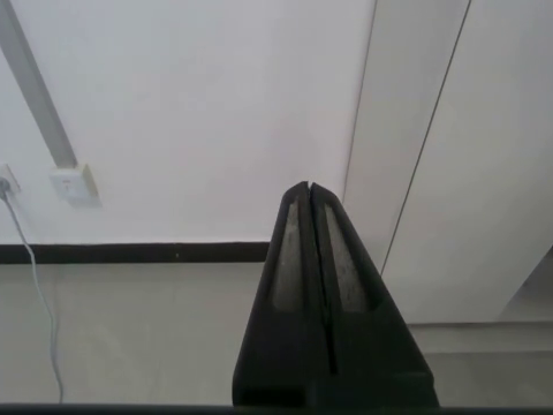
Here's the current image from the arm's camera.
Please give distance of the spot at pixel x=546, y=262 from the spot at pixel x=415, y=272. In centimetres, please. ~41cm.
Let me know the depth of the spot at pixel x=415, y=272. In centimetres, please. ~55cm.
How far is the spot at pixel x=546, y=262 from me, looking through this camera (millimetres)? ~756mm.
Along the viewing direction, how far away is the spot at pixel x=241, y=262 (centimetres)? ~86cm.
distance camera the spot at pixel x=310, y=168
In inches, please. ~28in.
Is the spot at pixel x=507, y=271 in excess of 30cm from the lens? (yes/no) Yes.
